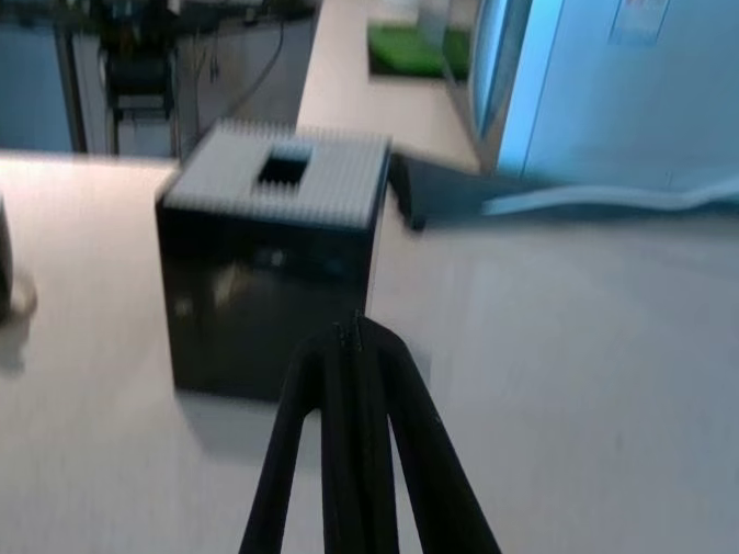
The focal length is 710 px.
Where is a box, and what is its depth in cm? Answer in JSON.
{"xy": [268, 271], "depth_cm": 42.6}
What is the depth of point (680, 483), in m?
0.449
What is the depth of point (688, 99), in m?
0.696
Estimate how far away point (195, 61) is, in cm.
163.4
